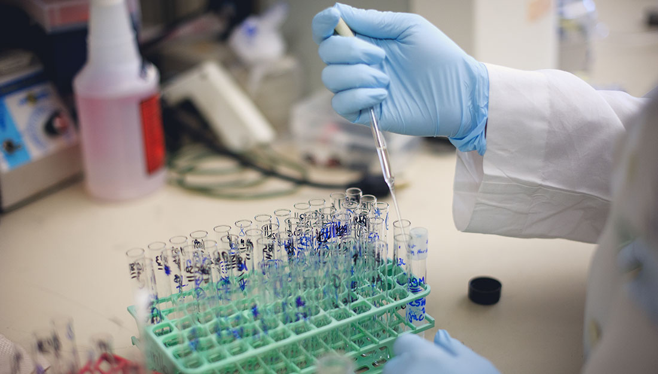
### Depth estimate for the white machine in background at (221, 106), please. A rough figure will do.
125 cm

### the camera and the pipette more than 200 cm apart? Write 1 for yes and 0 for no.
0

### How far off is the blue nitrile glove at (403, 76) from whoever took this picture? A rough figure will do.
94 cm

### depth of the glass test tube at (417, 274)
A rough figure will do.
83 cm

